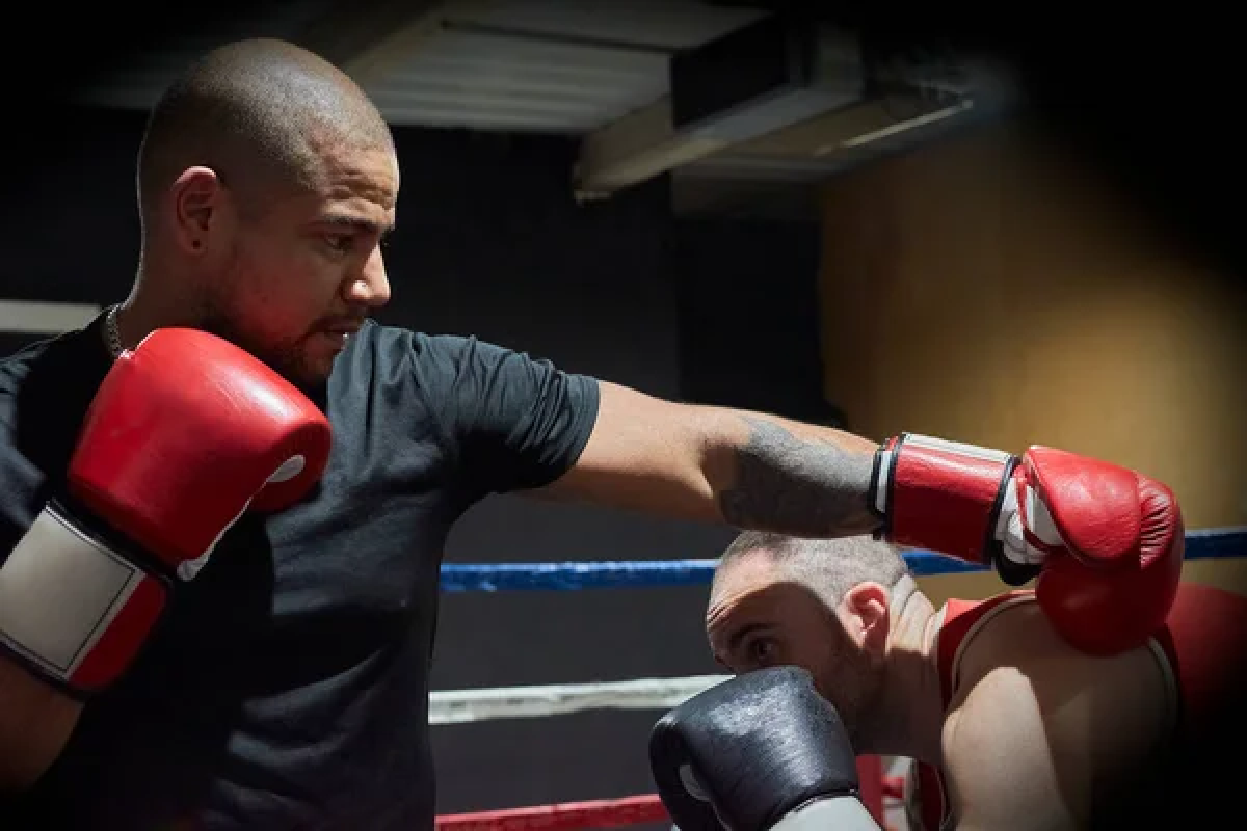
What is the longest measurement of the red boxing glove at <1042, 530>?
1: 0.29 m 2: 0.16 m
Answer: 1
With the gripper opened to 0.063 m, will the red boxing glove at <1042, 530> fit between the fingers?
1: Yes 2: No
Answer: 2
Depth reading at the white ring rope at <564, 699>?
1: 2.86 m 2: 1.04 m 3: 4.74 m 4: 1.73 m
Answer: 1
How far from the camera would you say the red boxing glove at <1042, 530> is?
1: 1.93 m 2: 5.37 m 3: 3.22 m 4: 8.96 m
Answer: 1
